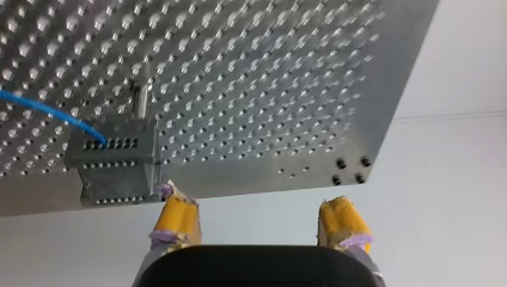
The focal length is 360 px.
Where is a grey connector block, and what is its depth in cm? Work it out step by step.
Pixel: (116, 165)
Endpoints: (110, 116), (113, 202)
Span in pixels = √((113 − 110)² + (202 − 116)²) = 86 px
True span ≈ 5.1 cm
Distance = focal length × true span ÷ span in pixels = 360 × 5.1 ÷ 86 = 21.3 cm
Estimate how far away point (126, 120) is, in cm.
21.1
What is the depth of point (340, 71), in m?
0.334
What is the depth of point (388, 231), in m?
0.710
